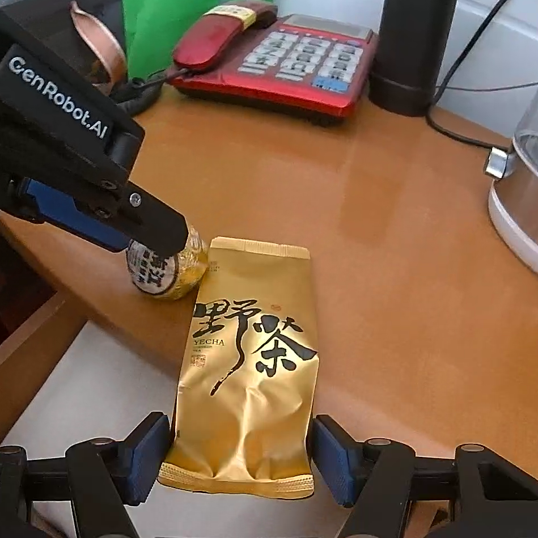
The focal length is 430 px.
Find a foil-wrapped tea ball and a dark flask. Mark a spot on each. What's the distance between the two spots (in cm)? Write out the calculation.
Foil-wrapped tea ball: at (172, 271), depth ≈ 18.5 cm
Dark flask: at (422, 25), depth ≈ 29.9 cm
Gap in the image plane ≈ 32.2 cm
Depth gap = 29.9 - 18.5 = 11.4 cm
Total distance = √(gap in the image plane² + depth gap²) = √(32.2² + 11.4²) = 34.2 cm
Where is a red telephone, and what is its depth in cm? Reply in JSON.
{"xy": [283, 62], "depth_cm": 33.6}
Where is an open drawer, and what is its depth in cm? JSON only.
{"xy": [7, 381], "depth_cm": 28.5}
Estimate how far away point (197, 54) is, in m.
0.32
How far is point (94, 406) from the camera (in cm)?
32.2
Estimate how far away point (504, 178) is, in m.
0.25
